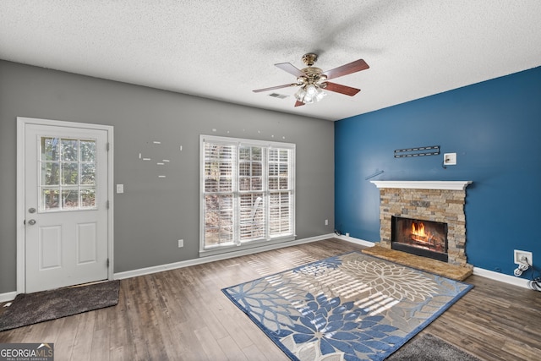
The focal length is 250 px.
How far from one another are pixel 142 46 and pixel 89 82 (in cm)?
135

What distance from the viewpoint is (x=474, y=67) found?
3199 millimetres

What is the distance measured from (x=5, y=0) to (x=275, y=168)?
4.10m

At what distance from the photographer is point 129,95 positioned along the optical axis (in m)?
3.71

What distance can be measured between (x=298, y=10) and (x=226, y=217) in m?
3.39

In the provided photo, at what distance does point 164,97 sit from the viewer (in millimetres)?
3982

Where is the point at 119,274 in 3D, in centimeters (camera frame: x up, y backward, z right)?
(-134, -360, -216)

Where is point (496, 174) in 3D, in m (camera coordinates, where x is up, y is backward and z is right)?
(0.09, -3.62, 3.25)

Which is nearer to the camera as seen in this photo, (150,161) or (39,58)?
(39,58)

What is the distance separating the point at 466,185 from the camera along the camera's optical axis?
3.88 meters

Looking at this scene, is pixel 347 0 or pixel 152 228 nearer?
pixel 347 0

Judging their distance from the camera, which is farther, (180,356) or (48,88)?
(48,88)

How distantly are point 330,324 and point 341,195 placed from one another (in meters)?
3.82

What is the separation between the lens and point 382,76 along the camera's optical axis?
3479 mm

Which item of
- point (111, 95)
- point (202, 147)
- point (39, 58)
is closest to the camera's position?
point (39, 58)

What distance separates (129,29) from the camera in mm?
2395

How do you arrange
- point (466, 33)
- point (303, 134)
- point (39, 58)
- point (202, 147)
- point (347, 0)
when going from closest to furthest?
1. point (347, 0)
2. point (466, 33)
3. point (39, 58)
4. point (202, 147)
5. point (303, 134)

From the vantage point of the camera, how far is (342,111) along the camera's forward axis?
5262 millimetres

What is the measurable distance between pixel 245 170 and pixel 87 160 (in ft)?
8.04

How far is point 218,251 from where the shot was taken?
4453 millimetres

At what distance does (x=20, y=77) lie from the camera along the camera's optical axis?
3.07 meters

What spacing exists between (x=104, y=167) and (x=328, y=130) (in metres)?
4.65

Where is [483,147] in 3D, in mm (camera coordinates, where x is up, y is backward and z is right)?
(491, -3746, 3179)
